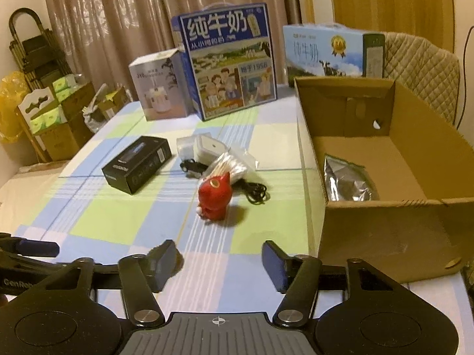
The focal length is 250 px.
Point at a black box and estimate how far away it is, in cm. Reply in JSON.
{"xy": [137, 163], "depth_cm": 42.8}
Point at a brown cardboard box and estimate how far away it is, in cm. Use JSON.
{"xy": [421, 231], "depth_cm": 14.9}
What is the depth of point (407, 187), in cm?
30.8
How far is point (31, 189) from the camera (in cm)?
109.0
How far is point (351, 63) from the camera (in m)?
0.460
